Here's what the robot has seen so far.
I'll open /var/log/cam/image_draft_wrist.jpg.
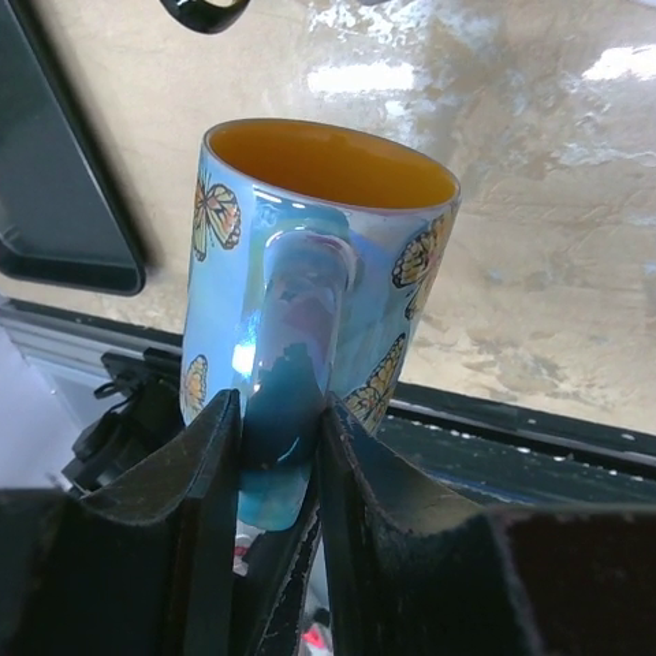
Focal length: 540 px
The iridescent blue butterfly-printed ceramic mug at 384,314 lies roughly 38 mm from the fingertips.
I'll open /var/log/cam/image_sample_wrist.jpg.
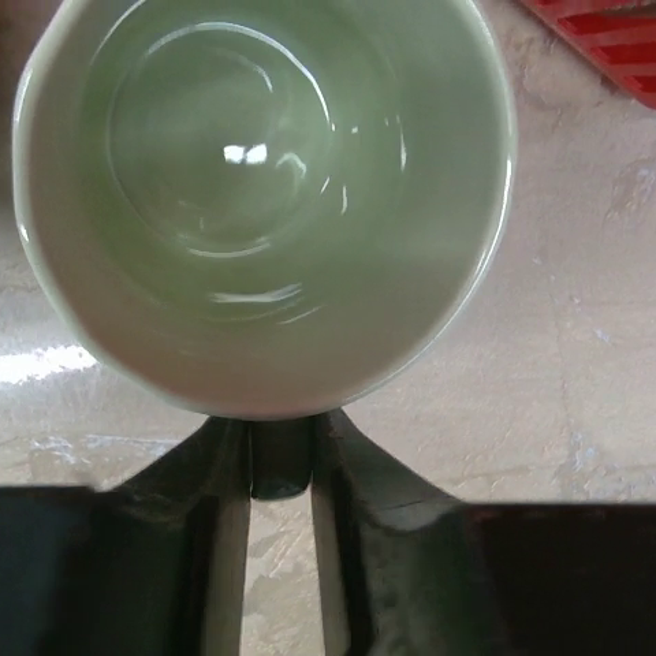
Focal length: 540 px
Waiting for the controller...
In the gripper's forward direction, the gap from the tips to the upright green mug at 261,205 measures 61 mm.
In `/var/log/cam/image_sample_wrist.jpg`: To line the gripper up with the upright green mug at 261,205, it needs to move 6 mm left.
